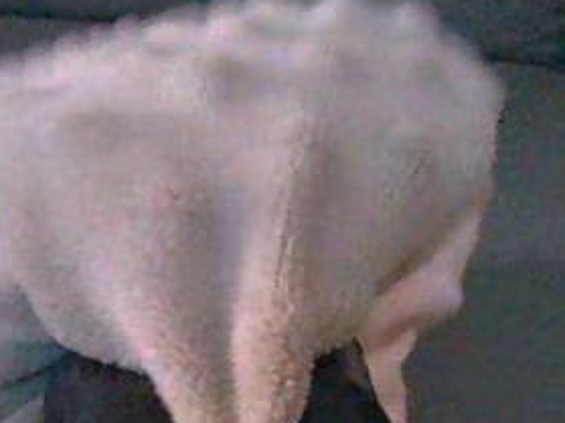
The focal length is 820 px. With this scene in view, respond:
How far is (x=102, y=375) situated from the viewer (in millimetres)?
72

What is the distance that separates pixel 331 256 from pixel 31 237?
0.03 m

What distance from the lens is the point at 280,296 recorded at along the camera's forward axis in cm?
7.3

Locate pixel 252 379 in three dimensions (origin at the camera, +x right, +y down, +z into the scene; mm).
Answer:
(-3, 14, 69)

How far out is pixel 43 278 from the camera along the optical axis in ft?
0.27

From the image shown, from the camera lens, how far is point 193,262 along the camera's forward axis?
0.07 metres

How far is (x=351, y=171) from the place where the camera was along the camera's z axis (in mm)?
91

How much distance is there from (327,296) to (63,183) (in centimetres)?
3.0

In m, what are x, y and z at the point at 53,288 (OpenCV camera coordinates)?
(-0.023, 0.008, 0.080)

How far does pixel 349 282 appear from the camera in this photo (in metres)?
0.08

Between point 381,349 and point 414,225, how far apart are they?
0.59 inches

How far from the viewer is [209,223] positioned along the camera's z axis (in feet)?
0.26

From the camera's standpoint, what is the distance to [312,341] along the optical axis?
0.242 feet

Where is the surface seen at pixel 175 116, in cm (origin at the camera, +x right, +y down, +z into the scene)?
(-1.2, -1.1, 9.4)

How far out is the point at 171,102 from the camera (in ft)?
0.32

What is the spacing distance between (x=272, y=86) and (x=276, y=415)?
0.169 ft
